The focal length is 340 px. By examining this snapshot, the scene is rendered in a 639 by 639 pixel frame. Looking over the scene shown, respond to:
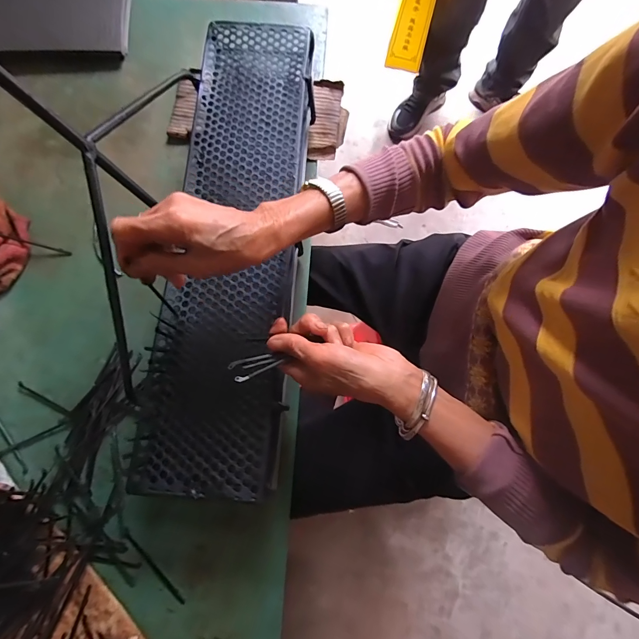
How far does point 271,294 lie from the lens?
0.402 meters

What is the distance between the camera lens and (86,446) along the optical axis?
0.444 meters

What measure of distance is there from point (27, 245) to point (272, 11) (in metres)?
0.569

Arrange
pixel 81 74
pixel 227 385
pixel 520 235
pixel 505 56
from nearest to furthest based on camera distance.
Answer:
1. pixel 227 385
2. pixel 520 235
3. pixel 81 74
4. pixel 505 56

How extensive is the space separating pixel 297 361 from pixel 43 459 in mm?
373

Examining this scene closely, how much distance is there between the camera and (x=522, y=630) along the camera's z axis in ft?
3.039

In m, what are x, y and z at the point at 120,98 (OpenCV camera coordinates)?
(-0.330, -0.368, 0.565)

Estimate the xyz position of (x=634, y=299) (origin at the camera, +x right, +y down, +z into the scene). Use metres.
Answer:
(0.180, -0.012, 0.188)

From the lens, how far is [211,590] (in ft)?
1.381

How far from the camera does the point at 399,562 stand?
96.7cm

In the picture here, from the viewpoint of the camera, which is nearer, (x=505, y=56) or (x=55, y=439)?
(x=55, y=439)

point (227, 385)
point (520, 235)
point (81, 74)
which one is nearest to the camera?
point (227, 385)

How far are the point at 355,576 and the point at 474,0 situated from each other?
1636mm

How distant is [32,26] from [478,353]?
2.757 ft

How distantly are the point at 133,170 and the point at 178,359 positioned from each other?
342 mm

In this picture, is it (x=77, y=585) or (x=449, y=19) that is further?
(x=449, y=19)

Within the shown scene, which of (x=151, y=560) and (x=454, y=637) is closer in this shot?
(x=151, y=560)

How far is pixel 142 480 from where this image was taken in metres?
0.361

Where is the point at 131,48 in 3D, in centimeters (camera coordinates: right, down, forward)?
(-31.9, -46.3, 57.6)

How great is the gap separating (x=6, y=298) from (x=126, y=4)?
1.719 ft

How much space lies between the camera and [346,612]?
0.933m

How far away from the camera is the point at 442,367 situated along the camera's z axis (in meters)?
0.424

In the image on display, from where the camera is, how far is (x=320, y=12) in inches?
23.37
